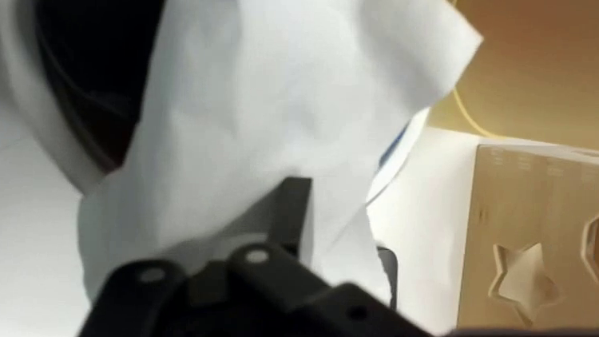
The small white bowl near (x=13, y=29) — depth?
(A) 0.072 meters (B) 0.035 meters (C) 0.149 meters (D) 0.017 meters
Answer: C
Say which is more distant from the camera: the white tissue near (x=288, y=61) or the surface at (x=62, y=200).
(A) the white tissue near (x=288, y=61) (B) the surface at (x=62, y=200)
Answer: B
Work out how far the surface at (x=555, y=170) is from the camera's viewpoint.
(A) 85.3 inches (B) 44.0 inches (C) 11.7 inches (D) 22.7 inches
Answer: C
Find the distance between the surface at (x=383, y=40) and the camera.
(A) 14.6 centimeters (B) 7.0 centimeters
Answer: A
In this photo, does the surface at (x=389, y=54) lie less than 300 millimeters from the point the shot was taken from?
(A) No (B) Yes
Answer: B
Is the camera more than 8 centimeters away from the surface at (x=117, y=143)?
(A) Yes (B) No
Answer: A
